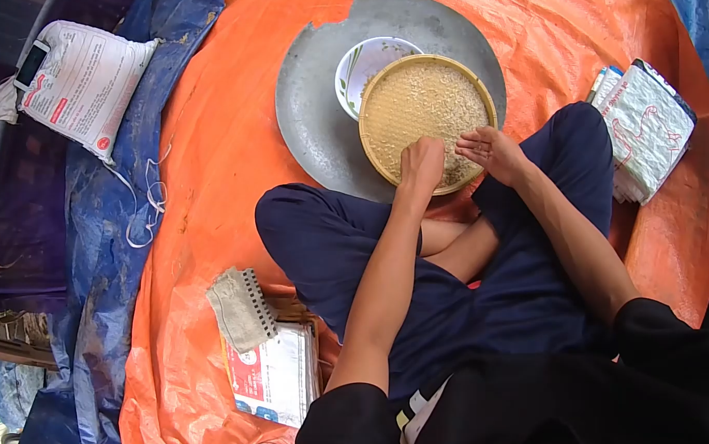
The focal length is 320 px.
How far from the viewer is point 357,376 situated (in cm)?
30.9

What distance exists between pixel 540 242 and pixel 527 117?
1.074ft

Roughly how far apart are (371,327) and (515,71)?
618 millimetres

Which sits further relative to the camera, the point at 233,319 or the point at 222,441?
the point at 222,441

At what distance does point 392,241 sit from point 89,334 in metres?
0.95

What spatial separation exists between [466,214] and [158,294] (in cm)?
87.1

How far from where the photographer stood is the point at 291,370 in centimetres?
61.7

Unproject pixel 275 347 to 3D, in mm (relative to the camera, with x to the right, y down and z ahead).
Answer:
(-168, 269, 628)

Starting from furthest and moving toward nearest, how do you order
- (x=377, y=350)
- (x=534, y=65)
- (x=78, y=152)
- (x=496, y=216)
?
(x=78, y=152)
(x=534, y=65)
(x=496, y=216)
(x=377, y=350)

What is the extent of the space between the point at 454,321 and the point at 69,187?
1.15 metres

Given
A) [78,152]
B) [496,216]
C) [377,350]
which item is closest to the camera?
[377,350]

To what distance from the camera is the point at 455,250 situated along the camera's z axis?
0.55 m

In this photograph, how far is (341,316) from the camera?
47.2 centimetres

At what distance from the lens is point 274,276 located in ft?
2.29

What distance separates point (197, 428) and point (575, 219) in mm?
1116

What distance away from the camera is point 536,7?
0.56m

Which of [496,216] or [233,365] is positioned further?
[233,365]

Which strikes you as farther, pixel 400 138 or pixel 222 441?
pixel 222 441

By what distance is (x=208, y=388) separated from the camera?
746 millimetres

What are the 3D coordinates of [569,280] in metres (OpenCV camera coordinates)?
(0.308, 0.084, 0.376)

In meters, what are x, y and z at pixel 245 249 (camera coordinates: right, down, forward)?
(-0.250, 0.064, 0.703)

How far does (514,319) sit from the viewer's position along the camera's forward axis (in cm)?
37.1

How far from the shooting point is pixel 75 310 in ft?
2.60
